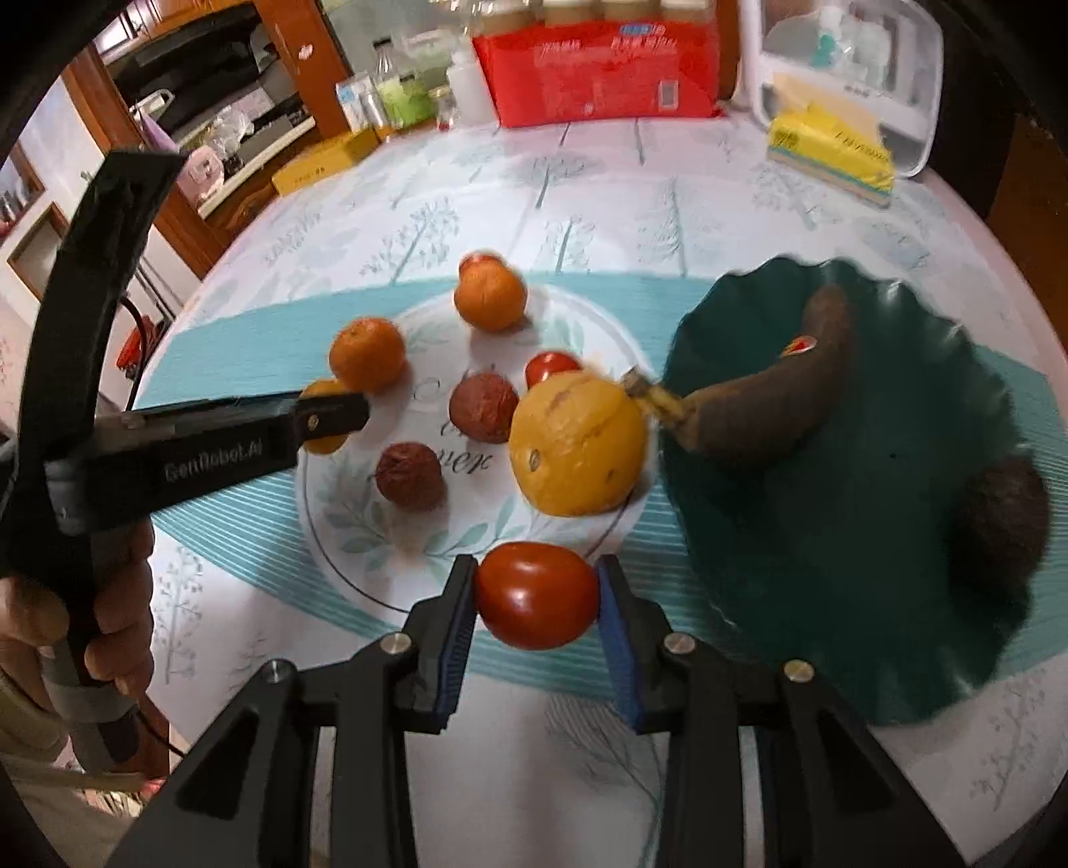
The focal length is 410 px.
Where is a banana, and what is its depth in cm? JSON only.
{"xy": [751, 420], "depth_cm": 13.3}
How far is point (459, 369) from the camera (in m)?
0.219
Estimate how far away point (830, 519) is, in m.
0.138
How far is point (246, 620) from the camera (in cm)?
17.6
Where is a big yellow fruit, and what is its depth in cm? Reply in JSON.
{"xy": [576, 444], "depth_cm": 13.2}
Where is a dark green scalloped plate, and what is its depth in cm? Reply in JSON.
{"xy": [821, 553], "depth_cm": 13.4}
